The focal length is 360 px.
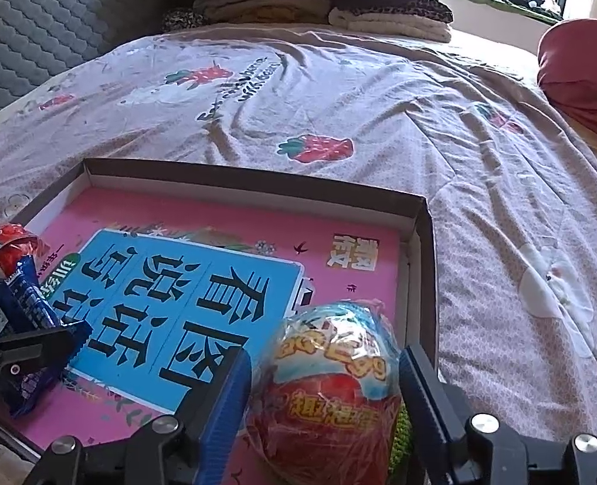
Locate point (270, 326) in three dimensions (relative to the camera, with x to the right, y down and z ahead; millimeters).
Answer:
(-15, 45, 187)

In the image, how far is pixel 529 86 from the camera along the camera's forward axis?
1.706 ft

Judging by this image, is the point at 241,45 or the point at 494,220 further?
the point at 241,45

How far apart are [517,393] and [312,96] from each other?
40.8 centimetres

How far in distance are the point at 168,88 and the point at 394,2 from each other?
79.9cm

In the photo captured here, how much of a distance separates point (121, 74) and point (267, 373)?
2.165 ft

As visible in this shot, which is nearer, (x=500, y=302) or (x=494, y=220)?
(x=500, y=302)

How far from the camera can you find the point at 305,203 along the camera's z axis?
25.8 cm

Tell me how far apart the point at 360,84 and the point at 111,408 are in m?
0.490

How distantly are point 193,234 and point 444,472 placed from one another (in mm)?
219

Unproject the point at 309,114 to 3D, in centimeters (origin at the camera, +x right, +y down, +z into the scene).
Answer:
(1.1, -15.0, 40.2)

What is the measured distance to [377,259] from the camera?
0.737 ft

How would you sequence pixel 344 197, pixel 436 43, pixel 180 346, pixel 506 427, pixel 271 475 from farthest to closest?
pixel 436 43 → pixel 344 197 → pixel 180 346 → pixel 271 475 → pixel 506 427

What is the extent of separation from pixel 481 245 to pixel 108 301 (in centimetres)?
25.7

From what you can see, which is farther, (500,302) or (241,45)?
(241,45)

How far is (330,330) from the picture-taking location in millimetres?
115

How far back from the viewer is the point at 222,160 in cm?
33.1

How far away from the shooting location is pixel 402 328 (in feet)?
0.597

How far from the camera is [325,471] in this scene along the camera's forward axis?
0.094 meters

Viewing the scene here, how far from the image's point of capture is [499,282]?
212mm

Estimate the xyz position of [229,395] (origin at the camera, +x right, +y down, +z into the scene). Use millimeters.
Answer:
(-20, 42, 91)

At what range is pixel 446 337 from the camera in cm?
18.3

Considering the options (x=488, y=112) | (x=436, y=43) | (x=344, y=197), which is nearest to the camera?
(x=344, y=197)
